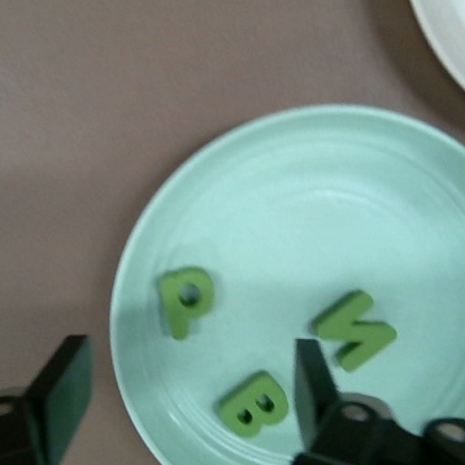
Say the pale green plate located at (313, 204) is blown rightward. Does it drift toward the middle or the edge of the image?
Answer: the edge
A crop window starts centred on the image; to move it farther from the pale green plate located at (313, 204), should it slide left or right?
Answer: left
